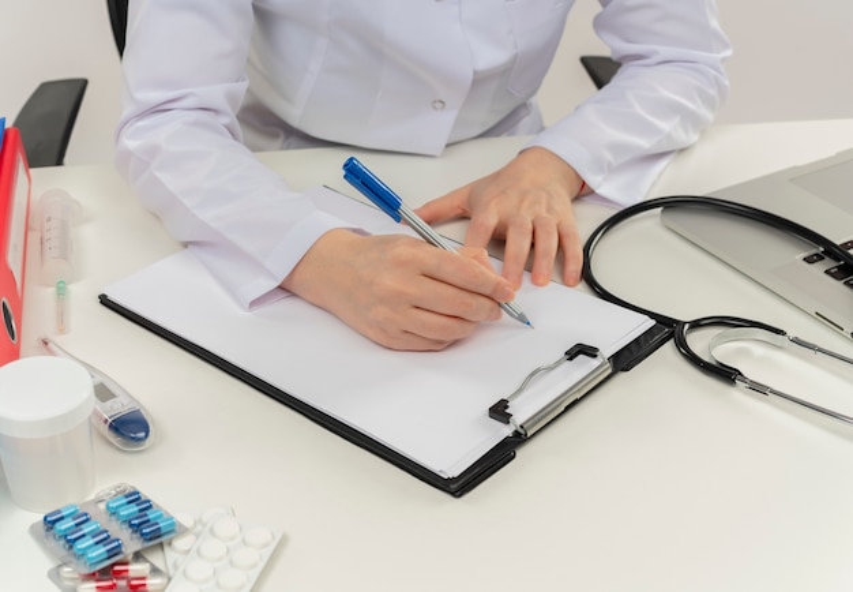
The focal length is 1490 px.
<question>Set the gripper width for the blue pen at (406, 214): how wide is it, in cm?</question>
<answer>1 centimetre.</answer>
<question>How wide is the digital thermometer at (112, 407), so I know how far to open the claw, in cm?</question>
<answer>2 centimetres.</answer>
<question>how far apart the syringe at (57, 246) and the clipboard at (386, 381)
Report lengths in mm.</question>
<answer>236 millimetres.</answer>
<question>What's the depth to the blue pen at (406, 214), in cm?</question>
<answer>86 centimetres.</answer>
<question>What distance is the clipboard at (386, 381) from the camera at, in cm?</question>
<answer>80 centimetres.</answer>
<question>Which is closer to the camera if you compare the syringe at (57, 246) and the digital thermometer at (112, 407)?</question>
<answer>The digital thermometer.</answer>
